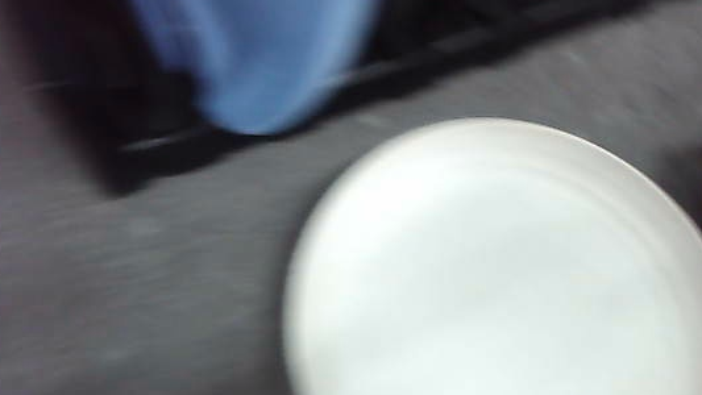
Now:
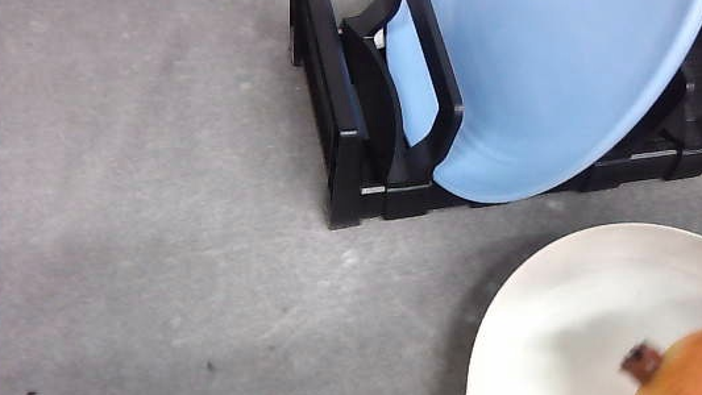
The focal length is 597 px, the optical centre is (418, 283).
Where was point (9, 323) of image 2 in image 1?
out of view
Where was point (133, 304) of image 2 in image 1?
out of view
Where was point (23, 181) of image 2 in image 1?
out of view
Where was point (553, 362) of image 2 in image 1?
[398, 296]
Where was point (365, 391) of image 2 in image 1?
[190, 373]
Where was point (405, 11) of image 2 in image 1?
out of view
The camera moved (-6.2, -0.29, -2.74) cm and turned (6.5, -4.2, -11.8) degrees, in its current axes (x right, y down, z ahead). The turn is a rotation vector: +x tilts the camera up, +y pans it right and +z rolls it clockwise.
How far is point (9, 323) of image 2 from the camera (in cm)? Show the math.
Match in image 1: out of view, so can't triangulate
Depth: about 26.8 cm
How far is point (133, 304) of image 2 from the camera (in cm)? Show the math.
Match in image 1: out of view, so can't triangulate
Depth: about 28.2 cm
